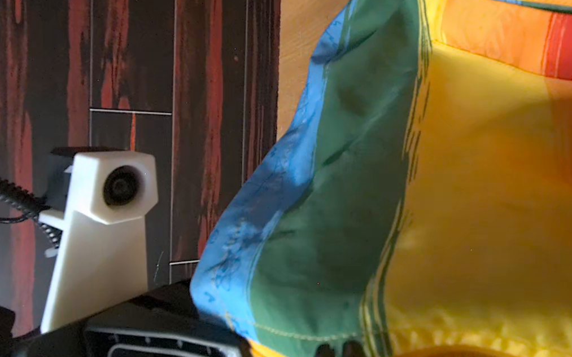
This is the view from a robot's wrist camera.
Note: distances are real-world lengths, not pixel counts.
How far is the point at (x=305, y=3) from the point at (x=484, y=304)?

That's roughly 44.6 cm.

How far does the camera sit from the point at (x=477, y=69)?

I'd say 16.3 cm.

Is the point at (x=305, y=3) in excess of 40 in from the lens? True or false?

false

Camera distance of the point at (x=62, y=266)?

Roughly 20.0 cm.

